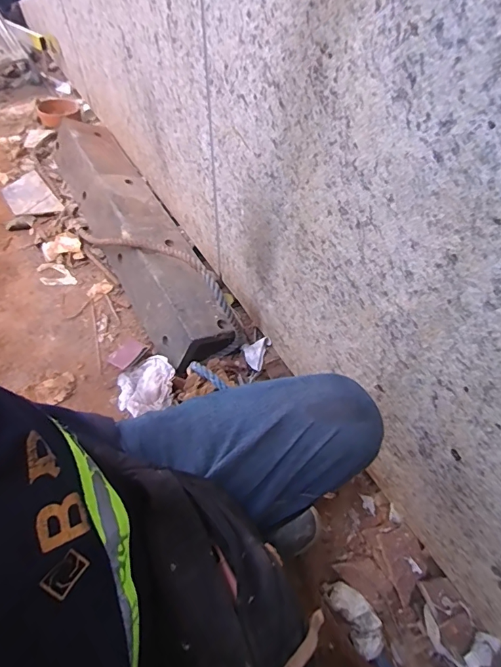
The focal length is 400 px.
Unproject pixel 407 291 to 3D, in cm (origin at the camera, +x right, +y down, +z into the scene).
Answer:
(18.5, -5.0, 46.7)

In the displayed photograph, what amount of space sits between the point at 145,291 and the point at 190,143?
0.39 metres

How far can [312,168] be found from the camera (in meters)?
0.52

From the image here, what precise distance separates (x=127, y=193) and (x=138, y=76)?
329mm

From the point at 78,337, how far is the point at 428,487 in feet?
2.85

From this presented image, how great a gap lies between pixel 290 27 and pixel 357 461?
50.3 centimetres

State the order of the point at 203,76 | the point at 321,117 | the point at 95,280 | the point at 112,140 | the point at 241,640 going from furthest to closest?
the point at 112,140 → the point at 95,280 → the point at 203,76 → the point at 321,117 → the point at 241,640

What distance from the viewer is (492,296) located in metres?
0.37

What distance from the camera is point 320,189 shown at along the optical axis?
527 millimetres

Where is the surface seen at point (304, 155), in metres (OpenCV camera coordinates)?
(0.072, -0.239, 0.527)

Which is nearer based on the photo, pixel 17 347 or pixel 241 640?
pixel 241 640

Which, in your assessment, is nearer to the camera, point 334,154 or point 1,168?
point 334,154

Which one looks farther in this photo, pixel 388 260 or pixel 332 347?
pixel 332 347

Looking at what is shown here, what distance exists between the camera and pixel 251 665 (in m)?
0.31

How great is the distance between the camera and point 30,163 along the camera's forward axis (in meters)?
1.46

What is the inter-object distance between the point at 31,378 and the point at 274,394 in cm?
73.3

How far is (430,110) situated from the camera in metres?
0.34

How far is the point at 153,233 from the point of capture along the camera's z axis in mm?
1095

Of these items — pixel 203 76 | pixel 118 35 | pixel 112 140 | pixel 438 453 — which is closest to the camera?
pixel 438 453

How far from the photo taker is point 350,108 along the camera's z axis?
16.47 inches

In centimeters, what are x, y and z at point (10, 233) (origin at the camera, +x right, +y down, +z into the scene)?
(-74.8, -31.4, 128.2)

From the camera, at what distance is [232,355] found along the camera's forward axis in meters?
1.03

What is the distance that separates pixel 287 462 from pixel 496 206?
0.33 meters
